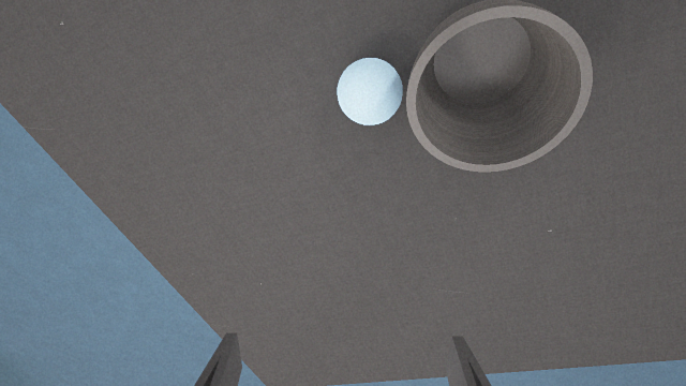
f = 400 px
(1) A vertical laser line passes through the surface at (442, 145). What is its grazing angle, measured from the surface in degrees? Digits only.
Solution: 5
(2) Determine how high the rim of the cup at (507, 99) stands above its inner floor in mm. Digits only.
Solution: 55
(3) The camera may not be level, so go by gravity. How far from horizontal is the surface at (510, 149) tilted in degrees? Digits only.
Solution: 85
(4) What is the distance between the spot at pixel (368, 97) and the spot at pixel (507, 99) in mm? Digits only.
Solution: 87
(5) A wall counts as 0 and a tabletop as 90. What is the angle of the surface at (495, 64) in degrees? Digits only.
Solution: 90
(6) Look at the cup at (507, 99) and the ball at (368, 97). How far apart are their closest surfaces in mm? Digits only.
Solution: 10
